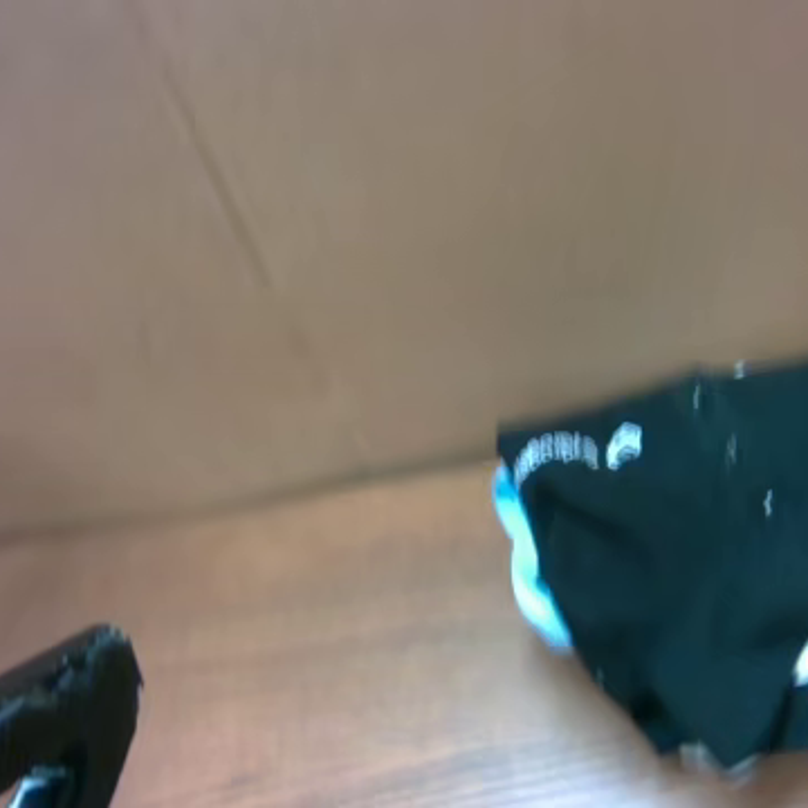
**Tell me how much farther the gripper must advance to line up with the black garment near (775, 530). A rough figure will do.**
Looks like 26 centimetres.

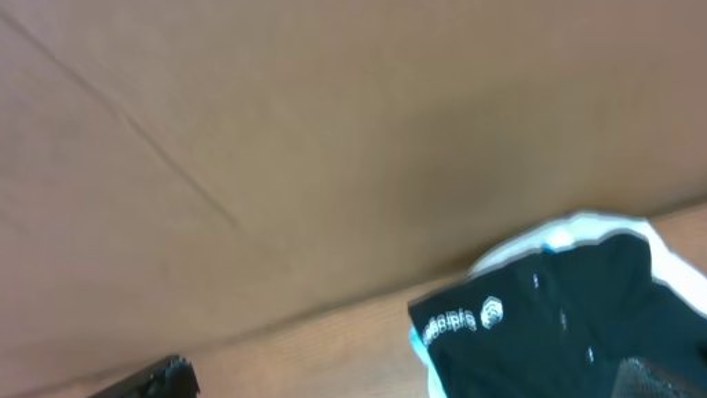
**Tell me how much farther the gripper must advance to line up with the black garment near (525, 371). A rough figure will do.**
Looks like 22 centimetres.

